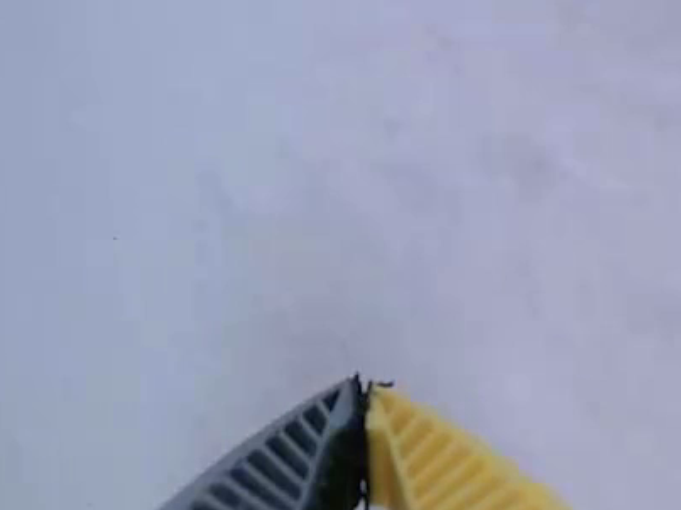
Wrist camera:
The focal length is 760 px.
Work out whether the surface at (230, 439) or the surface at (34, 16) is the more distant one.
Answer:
surface at (34, 16)
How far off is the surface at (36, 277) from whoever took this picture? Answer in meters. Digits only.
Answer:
0.192
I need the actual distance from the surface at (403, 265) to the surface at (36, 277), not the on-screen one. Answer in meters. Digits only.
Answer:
0.090
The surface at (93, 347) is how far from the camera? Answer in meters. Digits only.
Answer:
0.183
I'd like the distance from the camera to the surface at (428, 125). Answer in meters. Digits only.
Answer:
0.175
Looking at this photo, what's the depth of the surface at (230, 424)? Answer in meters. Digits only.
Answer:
0.170
